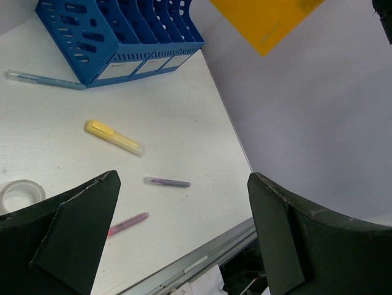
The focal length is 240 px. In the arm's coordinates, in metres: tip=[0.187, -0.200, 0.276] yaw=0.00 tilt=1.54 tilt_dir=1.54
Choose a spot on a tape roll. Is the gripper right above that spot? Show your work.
Tape roll: pixel (18, 193)
Spot straight below the gripper: (35, 251)
Offset right in the image ~ -0.045 m
Offset up in the image ~ 0.062 m
Image right, in the arm's axes = (cos(yaw), sin(yaw)) = (cos(0.00), sin(0.00)) = (1.000, 0.000)
Image up, in the arm's axes = (-sin(yaw), cos(yaw)) = (0.000, 1.000)
Move = offset right * image right + offset up * image up = -0.045 * (1.000, 0.000) + 0.062 * (0.000, 1.000) = (-0.045, 0.062) m
New position = tip + move = (0.187, -0.200) + (-0.045, 0.062) = (0.142, -0.138) m
Length of the move = sqrt((-0.045)**2 + 0.062**2) = 0.077 m
Lined up (within 0.02 m)? 0.077 >= 0.02, so no
